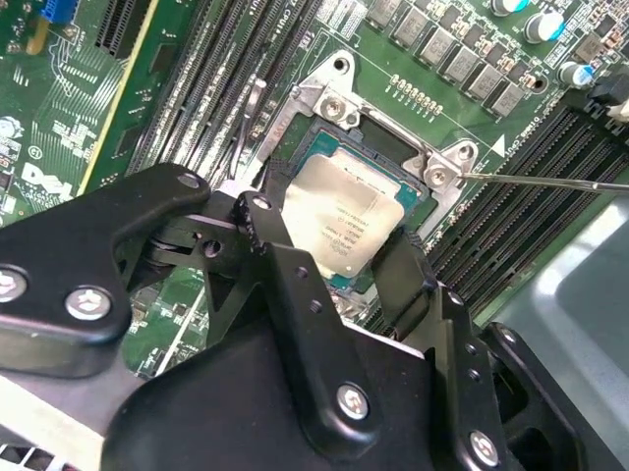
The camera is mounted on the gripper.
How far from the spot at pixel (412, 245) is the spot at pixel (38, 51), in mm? 143
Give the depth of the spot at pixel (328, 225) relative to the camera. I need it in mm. 151
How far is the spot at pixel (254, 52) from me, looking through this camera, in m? 0.132
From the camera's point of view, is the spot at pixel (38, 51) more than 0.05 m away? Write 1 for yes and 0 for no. 1
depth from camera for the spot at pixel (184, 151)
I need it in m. 0.146
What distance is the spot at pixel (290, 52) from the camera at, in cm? 13.2
